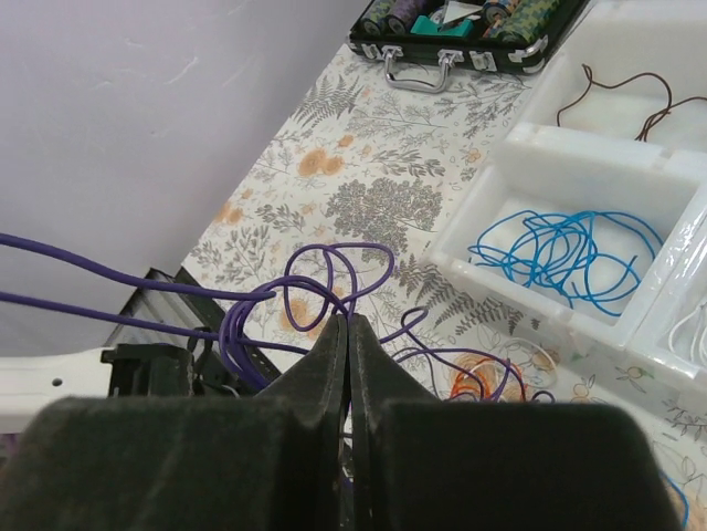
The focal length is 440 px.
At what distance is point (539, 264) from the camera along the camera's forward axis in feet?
1.160

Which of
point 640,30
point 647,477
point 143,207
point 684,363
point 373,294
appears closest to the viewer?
point 647,477

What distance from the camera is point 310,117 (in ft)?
2.093

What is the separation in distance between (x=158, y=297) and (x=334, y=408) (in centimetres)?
65.6

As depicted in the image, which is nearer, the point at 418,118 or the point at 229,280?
the point at 418,118

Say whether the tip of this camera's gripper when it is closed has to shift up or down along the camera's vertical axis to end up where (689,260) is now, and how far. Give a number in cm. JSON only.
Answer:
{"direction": "up", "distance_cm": 2.5}

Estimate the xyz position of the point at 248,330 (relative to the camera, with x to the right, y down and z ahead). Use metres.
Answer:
(-0.126, 0.071, 0.515)

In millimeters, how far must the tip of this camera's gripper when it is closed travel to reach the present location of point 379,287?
284

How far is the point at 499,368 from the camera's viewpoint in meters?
0.343

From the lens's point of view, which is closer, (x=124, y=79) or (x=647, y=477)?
(x=647, y=477)

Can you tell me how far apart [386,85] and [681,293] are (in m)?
0.449

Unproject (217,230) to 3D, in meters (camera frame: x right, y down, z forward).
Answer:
(-0.203, -0.059, 0.644)

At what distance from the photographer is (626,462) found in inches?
1.22

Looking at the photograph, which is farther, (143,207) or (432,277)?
(143,207)

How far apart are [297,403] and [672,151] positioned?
0.974 feet

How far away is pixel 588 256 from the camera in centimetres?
33.1

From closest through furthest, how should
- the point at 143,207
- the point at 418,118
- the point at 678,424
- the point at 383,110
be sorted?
the point at 678,424 → the point at 418,118 → the point at 383,110 → the point at 143,207

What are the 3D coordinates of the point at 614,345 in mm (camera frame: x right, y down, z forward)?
(144, 42, 238)

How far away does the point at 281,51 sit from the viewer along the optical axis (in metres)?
0.677

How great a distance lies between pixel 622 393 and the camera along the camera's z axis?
293 millimetres

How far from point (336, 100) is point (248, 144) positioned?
17.2 centimetres

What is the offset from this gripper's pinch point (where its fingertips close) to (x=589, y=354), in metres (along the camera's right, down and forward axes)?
(0.173, 0.042, 0.165)

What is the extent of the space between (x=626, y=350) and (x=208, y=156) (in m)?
0.613

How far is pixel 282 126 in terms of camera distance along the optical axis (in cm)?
72.8

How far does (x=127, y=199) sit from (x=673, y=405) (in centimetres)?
65.8

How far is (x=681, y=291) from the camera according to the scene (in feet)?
0.763

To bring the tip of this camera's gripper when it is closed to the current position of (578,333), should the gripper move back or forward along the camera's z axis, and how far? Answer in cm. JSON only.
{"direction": "forward", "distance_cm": 10.6}
